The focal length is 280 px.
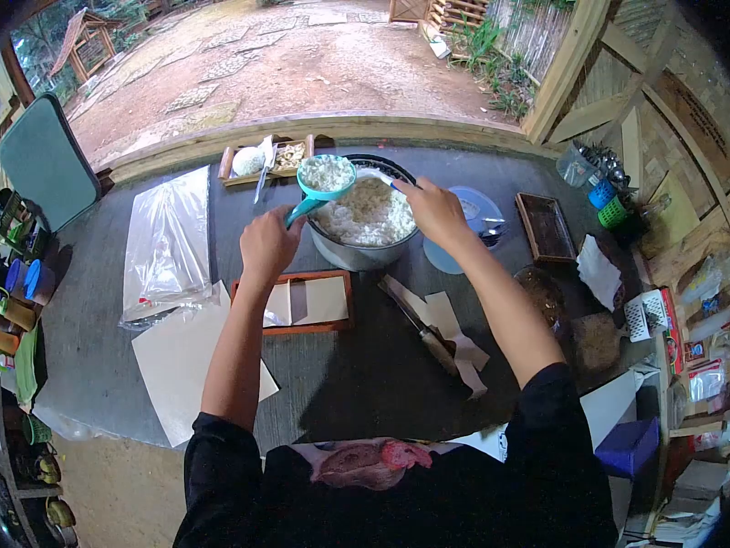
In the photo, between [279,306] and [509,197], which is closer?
[279,306]

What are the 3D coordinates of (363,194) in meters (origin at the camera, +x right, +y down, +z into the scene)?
(-0.003, -0.168, 0.575)

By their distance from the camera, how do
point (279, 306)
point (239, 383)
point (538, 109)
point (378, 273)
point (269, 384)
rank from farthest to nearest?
point (538, 109), point (378, 273), point (279, 306), point (269, 384), point (239, 383)

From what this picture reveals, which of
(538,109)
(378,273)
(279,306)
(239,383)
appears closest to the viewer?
(239,383)

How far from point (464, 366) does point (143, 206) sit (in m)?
0.937

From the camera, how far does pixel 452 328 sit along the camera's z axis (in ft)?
1.812

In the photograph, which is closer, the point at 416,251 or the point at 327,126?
the point at 416,251

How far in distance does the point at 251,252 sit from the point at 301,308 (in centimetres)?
19.9

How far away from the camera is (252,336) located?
0.336 m

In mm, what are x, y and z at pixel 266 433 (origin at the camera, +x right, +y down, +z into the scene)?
(-184, 298, 443)

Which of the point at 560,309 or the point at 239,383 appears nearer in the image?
the point at 239,383

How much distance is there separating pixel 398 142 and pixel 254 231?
0.580 meters

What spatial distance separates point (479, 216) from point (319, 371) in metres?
0.466

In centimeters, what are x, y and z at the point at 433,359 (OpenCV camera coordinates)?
(13.1, 16.2, 50.7)

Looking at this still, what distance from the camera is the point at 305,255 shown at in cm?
58.8

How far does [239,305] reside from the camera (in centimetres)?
33.8

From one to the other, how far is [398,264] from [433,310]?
0.127 m

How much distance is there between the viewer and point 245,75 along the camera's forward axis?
9.172 feet

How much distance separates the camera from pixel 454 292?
59.0 cm

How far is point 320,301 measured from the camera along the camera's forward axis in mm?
548

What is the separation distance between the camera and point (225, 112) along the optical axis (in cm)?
234.8

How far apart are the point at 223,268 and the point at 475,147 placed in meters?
0.808

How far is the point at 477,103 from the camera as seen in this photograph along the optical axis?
2.633m
